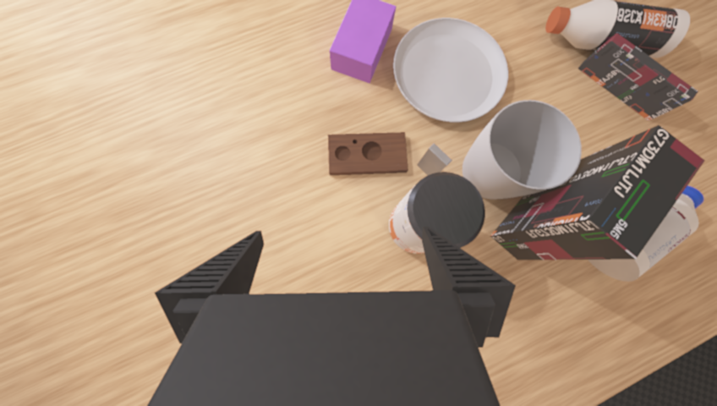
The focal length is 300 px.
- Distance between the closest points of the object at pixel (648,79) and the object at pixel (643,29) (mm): 5 mm
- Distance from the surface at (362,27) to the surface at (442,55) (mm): 116 mm
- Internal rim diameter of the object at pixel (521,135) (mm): 89 mm
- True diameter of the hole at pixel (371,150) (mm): 25 mm
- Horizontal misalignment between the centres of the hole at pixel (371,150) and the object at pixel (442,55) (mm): 152 mm
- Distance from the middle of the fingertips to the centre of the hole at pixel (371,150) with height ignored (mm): 125 mm
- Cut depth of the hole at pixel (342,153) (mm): 6 mm
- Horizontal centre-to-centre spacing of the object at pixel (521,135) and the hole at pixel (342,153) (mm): 189 mm
